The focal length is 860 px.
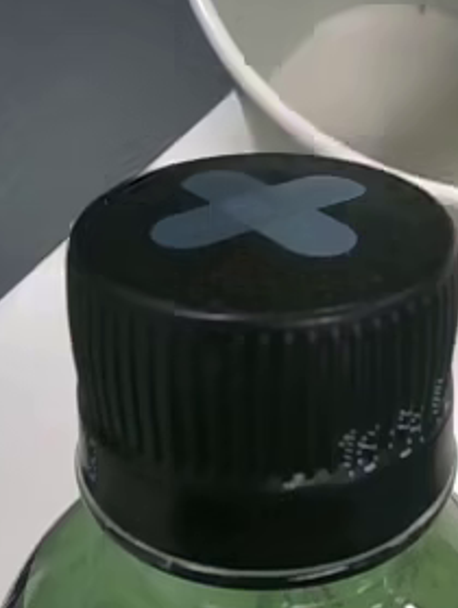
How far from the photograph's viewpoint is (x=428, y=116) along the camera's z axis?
497mm

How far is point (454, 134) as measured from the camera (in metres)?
0.494

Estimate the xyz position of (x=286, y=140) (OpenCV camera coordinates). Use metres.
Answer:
(0.019, -0.052, 0.276)

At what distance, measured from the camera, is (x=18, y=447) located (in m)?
0.474

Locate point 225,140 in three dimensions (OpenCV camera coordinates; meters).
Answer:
(-0.001, -0.093, 0.499)

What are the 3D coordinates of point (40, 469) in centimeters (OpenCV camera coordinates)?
(-10.3, 9.1, 47.2)

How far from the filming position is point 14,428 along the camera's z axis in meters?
0.476

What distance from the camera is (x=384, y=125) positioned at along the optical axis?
0.496 metres

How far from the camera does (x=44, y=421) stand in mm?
476

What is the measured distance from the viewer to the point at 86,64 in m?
0.504

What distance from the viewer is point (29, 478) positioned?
47.1 centimetres

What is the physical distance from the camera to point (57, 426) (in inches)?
18.71
